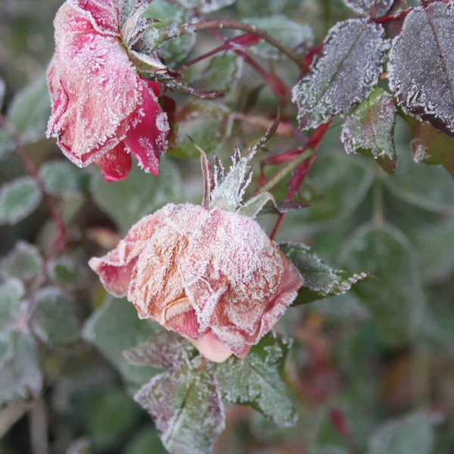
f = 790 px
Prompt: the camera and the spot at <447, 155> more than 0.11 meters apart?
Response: Yes

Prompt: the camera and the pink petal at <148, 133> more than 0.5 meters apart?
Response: No

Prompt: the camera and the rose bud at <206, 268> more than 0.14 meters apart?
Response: Yes

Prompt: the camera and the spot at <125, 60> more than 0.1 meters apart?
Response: Yes

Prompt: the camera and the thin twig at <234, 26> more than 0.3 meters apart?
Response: No

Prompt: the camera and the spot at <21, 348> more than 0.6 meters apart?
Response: No

